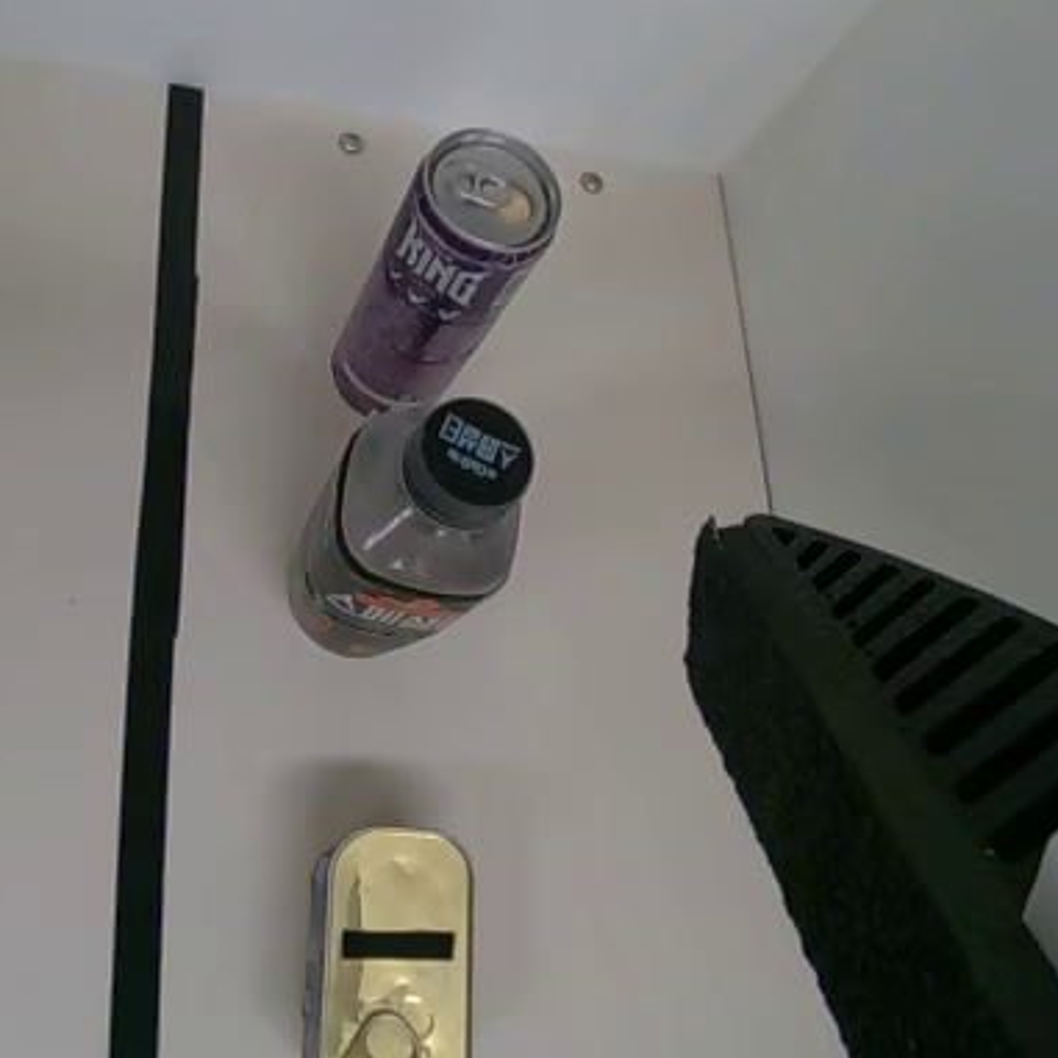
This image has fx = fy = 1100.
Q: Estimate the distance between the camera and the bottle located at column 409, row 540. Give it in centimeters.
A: 36.6 centimeters
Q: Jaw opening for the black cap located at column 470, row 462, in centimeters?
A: 4.1 centimeters
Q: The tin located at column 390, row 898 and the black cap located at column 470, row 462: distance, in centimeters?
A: 17.4 centimeters
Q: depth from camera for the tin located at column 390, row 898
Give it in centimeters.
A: 40.6 centimeters
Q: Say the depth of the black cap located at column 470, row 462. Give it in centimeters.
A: 34.7 centimeters
